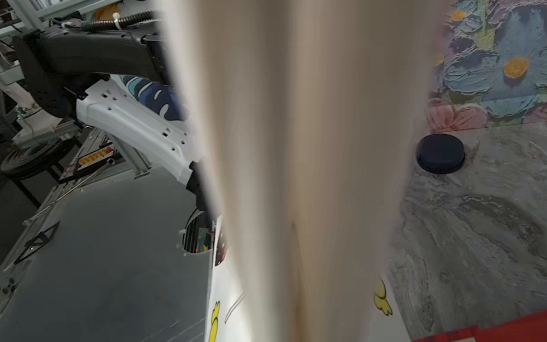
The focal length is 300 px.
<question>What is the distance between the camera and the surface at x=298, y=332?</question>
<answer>8.2 centimeters</answer>
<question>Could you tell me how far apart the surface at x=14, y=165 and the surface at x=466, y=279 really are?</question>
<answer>185.5 centimeters</answer>
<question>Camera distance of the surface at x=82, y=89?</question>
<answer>46.0 centimeters</answer>
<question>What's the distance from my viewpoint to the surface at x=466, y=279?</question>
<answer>39.5 centimeters</answer>
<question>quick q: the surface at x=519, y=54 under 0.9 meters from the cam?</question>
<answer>yes</answer>
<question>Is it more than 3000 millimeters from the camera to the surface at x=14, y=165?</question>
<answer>no</answer>
